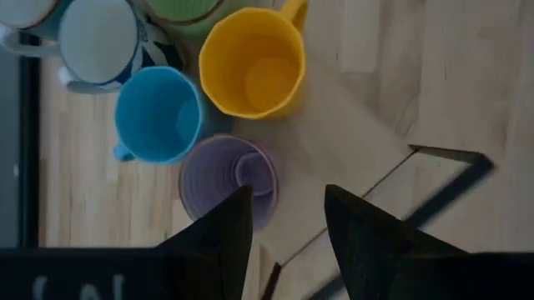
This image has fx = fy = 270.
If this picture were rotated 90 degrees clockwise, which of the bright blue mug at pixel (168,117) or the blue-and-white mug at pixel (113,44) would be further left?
the bright blue mug

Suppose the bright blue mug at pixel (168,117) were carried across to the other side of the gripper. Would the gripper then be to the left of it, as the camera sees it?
yes

